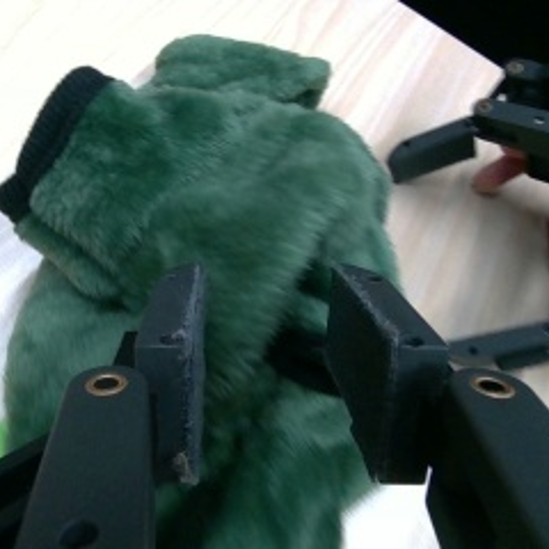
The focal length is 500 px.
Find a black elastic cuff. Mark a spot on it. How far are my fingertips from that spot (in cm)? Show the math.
Where the fingertips would meet: pixel (266, 307), depth ≈ 11.4 cm
Black elastic cuff: pixel (83, 83), depth ≈ 14.9 cm
Forward = object depth - fingertip depth = 14.9 - 11.4 = 3.5 cm
Right of the fingertips ≈ -5.2 cm
Down from the fingertips ≈ -6.5 cm
Distance = √(forward² + right² + down²) = √(3.5² + (-5.2)² + (-6.5)²) = 9.0 cm
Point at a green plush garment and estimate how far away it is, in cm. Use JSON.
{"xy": [195, 168], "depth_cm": 15.3}
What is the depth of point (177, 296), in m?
0.09
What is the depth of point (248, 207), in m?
0.14
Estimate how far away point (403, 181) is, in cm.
25.5
